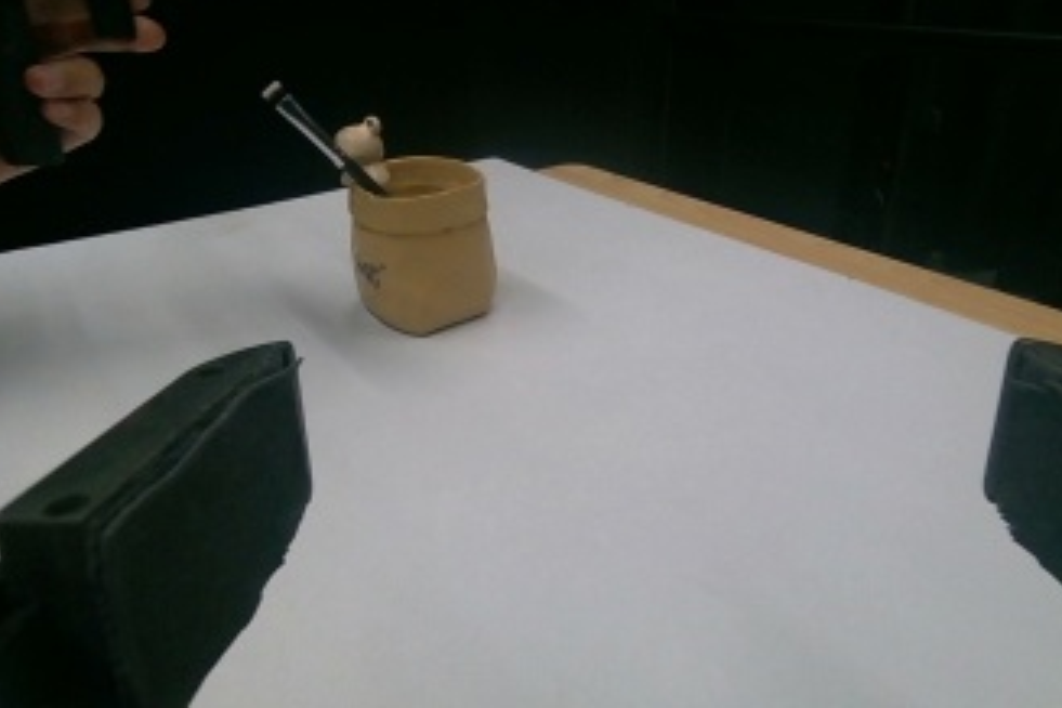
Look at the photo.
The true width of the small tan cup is 6.9 centimeters.
